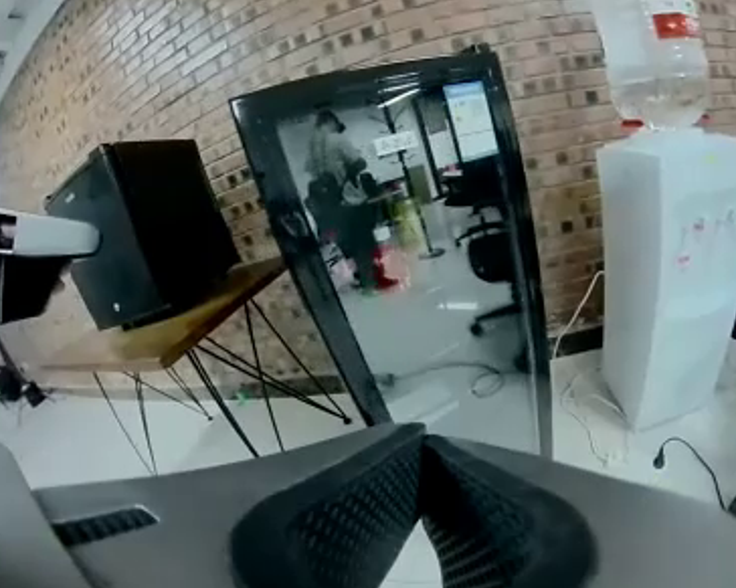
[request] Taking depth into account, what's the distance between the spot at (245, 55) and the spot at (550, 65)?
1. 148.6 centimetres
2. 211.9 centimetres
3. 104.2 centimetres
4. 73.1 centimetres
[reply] 3.
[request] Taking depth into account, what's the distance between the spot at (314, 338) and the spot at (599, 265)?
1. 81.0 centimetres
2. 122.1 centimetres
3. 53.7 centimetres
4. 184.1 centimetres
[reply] 2.
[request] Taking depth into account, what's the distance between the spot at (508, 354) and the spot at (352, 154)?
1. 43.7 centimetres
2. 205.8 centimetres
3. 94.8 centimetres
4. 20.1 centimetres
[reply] 1.
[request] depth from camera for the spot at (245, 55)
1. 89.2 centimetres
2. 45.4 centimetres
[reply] 1.
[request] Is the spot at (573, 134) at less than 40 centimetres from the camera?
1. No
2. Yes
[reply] 1.
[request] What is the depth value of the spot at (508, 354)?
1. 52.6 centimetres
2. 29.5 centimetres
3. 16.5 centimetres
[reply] 1.
